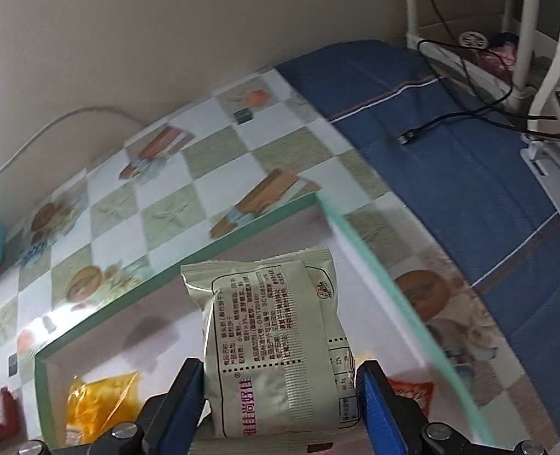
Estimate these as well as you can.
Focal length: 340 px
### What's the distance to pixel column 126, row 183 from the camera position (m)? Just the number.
0.370

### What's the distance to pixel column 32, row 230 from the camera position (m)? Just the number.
0.379

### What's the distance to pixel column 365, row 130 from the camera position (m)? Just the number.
0.329

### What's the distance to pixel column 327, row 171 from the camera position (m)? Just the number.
0.305

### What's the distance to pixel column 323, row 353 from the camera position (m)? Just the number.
0.107

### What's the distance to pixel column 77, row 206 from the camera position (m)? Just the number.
0.374

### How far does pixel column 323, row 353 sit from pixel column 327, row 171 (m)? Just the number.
0.220

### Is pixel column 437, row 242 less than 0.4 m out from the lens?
Yes.

